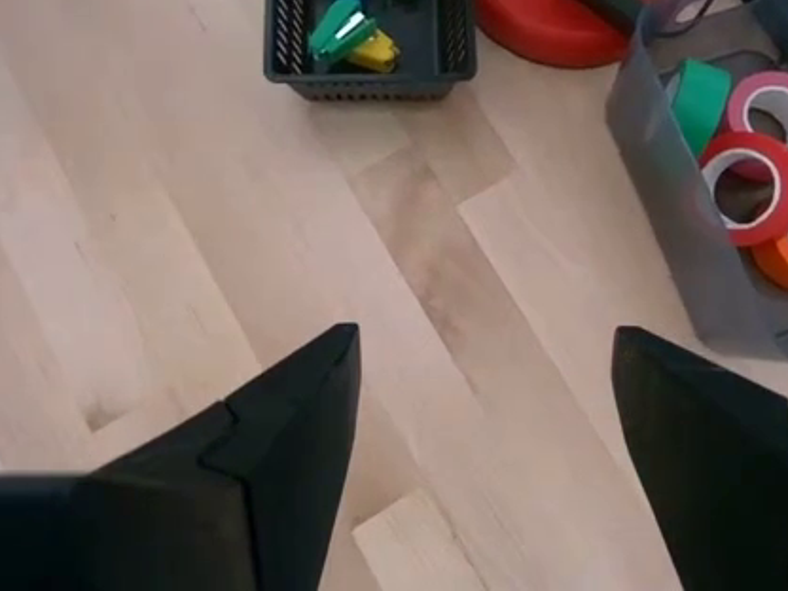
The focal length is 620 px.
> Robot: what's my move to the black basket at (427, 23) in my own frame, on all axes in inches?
0.7 inches to the left, 2.0 inches up and 12.7 inches forward
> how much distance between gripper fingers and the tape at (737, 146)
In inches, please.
roughly 11.1 inches
